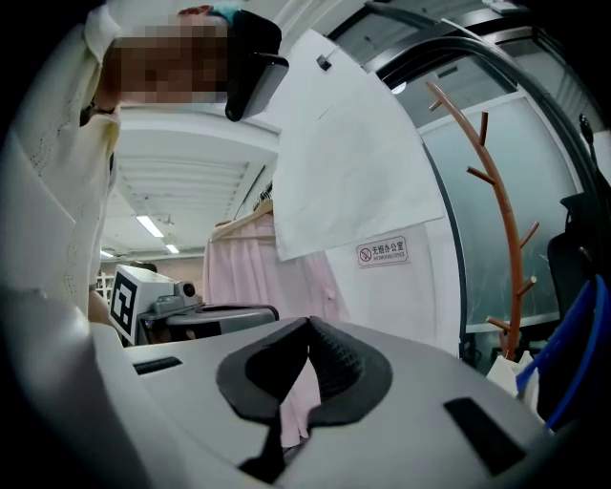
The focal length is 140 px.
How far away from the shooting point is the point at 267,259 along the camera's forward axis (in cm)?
50.2

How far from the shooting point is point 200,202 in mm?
2373

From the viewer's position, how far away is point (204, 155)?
136.7 centimetres

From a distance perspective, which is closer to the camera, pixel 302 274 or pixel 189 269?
pixel 302 274

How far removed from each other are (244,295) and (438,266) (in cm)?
68.0

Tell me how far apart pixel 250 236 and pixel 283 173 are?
239 mm

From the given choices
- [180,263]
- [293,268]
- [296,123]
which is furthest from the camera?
[180,263]

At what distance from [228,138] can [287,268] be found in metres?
1.35

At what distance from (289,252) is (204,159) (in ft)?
6.51

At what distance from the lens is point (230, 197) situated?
2.46 meters

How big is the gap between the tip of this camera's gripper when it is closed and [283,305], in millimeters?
416

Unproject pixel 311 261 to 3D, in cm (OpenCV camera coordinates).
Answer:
(1.2, 5.9, 60.9)

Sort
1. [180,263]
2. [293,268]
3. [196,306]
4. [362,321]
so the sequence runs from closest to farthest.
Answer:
[196,306]
[293,268]
[362,321]
[180,263]

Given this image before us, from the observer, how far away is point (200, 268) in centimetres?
548.6

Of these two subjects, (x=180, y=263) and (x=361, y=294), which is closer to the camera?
(x=361, y=294)

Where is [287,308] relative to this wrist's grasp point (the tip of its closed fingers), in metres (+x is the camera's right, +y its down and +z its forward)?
(-0.068, 0.167, 0.384)

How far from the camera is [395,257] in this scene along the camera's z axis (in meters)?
0.58

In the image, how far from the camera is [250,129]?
46.71 inches

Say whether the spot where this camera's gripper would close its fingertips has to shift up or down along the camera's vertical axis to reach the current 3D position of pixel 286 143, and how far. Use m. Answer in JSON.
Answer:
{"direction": "up", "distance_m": 1.051}

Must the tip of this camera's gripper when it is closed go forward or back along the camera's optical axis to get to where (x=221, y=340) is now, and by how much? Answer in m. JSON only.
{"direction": "back", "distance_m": 0.045}

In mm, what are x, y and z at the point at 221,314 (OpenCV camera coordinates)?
(-83, 63, 117)

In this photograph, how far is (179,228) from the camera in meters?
3.18

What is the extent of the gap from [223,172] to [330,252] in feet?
6.48

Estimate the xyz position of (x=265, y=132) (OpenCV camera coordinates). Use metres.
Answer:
(-0.467, -1.253, 1.297)

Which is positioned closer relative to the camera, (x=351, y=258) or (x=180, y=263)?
(x=351, y=258)

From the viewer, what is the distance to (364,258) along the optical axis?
0.70 meters

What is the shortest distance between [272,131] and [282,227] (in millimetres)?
1537
